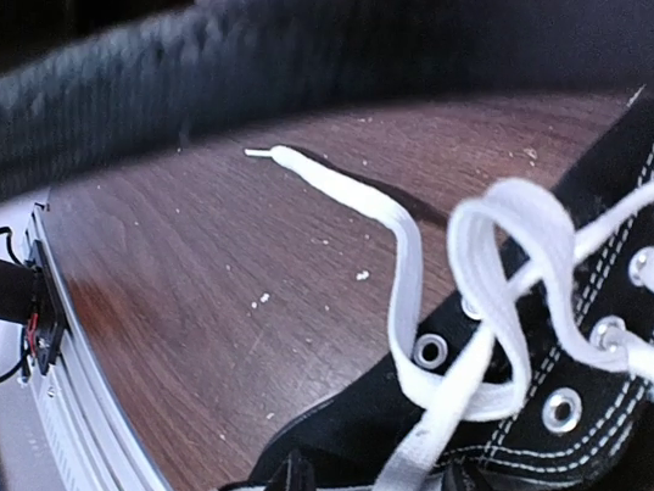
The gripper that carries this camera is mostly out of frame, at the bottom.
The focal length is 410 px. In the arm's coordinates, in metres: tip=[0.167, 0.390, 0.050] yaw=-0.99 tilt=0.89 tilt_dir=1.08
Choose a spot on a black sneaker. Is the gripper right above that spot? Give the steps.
Black sneaker: pixel (614, 378)
Spot straight below the gripper: (387, 468)
Gap right in the picture ≈ 0.056 m
Gap up in the picture ≈ 0.020 m
Picture right, in the arm's axes = (cos(yaw), sin(yaw)) = (cos(-0.99), sin(-0.99)) = (0.549, -0.836)
Picture up, in the arm's axes = (-sin(yaw), cos(yaw)) = (0.836, 0.549)
Move = gap right × picture right + gap up × picture up = 0.056 × (0.549, -0.836) + 0.020 × (0.836, 0.549) = (0.047, -0.036) m
Goal = tip + move = (0.167, 0.390) + (0.047, -0.036) = (0.214, 0.354) m
Length of the move = √(0.047² + (-0.036)²) = 0.059 m
Lined up (within 0.02 m)? 0.059 ≥ 0.02, so no
